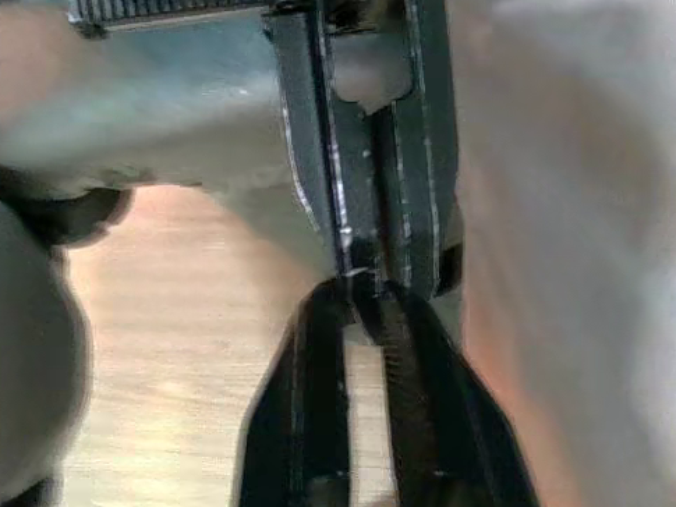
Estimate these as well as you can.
I'm checking: the spot at <385, 112> further than 20 cm from the camera? Format: JSON
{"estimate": false}

Tell me which of the spot at <45, 126> and the spot at <411, 152> is more distant from the lens. Format: JSON
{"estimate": "spot at <45, 126>"}

Depth to the spot at <478, 378>, please. (in centimeters) Format: JSON
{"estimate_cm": 8.8}

The spot at <254, 489> — depth, in centimeters? Format: JSON
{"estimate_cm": 6.6}

